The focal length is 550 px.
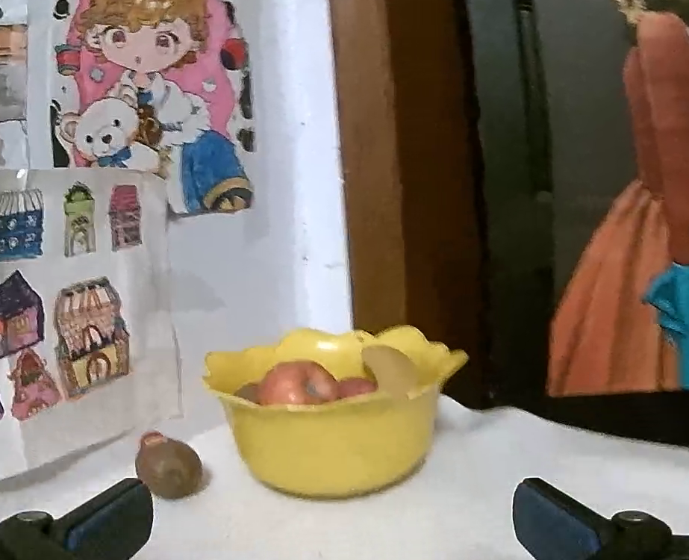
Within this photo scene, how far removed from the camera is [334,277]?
2.393 feet

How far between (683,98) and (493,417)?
64.6cm

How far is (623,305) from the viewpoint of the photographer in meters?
0.83

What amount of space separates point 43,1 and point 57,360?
1.124 feet

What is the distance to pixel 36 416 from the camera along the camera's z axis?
0.43 meters

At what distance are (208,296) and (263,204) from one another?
14.2 cm

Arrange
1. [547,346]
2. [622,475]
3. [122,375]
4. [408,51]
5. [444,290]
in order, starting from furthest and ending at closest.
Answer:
[547,346] → [444,290] → [408,51] → [122,375] → [622,475]

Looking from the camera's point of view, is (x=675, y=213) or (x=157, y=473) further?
(x=675, y=213)

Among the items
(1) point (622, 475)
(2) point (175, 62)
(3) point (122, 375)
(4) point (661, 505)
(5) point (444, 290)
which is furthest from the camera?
(5) point (444, 290)

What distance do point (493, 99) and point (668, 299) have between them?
43.3 cm

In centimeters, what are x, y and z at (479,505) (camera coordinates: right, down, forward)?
(10.8, 17.4, 40.5)

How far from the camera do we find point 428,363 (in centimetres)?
50.3

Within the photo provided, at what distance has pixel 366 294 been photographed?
2.286 ft

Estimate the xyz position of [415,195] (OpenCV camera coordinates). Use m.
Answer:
(0.088, -0.106, 0.689)

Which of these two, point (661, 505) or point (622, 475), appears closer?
point (661, 505)

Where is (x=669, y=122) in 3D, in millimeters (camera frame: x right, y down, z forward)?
(530, -274, 784)

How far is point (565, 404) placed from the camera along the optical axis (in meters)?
0.86

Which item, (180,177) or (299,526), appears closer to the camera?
(299,526)

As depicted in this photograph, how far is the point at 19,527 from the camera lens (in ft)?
0.24

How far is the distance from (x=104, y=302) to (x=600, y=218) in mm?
716

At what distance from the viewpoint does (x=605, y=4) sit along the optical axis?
770 millimetres

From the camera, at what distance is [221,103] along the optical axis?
0.62m

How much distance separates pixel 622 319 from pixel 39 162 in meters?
0.84
